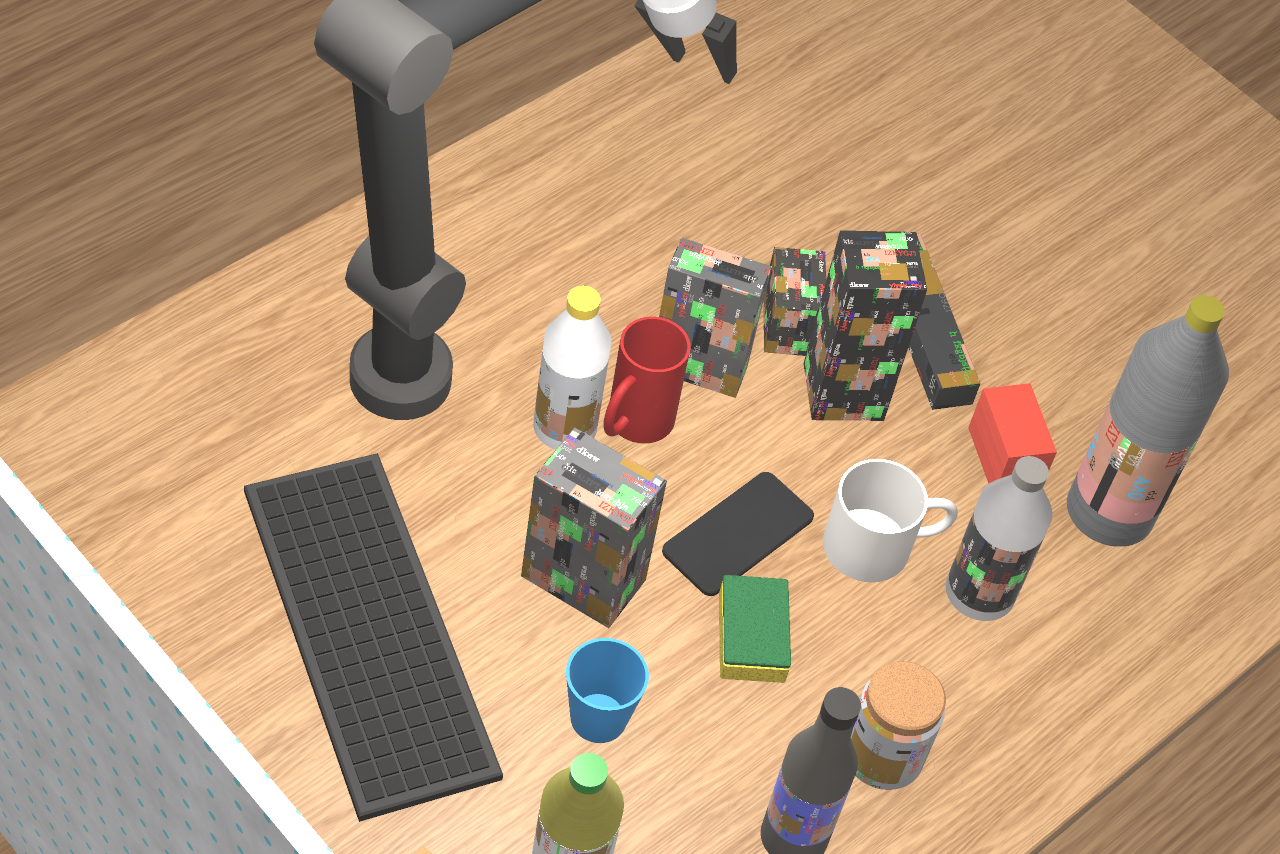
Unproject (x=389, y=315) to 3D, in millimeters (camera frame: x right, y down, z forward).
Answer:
(-229, -102, 2164)

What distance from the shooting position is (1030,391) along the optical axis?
7.563 feet

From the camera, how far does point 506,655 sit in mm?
2138

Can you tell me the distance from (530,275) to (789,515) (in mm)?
379

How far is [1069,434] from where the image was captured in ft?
7.750

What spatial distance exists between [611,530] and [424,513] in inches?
9.62

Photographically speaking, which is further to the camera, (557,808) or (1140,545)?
(1140,545)

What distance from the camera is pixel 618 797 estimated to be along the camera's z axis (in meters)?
1.910

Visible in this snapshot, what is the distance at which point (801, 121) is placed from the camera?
2.578 metres

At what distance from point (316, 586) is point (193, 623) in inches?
4.48

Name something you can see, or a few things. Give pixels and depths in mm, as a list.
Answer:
- bottle (1150,427): 2139 mm
- box (792,299): 2329 mm

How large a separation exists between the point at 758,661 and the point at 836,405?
0.313 meters

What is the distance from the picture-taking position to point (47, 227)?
10.360 ft

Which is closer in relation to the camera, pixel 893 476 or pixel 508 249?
pixel 893 476

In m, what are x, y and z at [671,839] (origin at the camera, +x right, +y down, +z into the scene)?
(0.027, 0.357, 2.047)

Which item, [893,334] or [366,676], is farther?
[893,334]

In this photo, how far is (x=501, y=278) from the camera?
239.9cm

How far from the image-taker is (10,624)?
2.098 m
